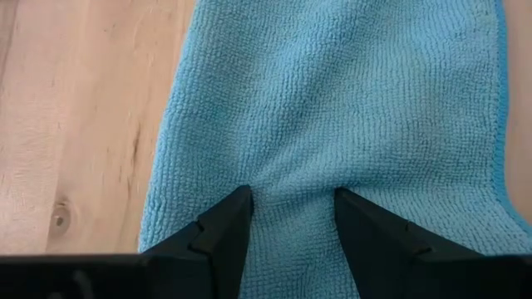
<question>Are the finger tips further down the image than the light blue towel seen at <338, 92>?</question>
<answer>Yes.</answer>
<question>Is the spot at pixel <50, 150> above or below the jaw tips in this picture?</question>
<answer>Above.</answer>
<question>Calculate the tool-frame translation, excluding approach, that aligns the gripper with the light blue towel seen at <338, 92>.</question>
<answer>2.0 cm to the right, 4.0 cm up.</answer>
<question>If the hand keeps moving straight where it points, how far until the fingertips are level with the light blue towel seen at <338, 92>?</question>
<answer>~2.0 cm.</answer>
